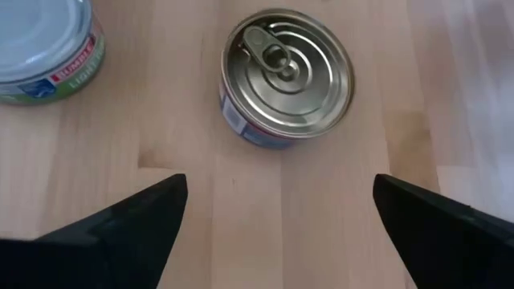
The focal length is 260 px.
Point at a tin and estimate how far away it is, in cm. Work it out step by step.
Pixel: (286, 87)
Endpoints: (222, 75), (353, 83)
Apparent size = sqrt((353 - 222)^2 + (83 - 75)^2) = 131 px
Real size: about 8.3 cm
Depth = focal length * real size / apparent size = 260 * 8.3 / 131 = 16.5 cm
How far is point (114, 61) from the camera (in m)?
0.18
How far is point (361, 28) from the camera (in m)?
0.24
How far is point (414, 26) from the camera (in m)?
0.26
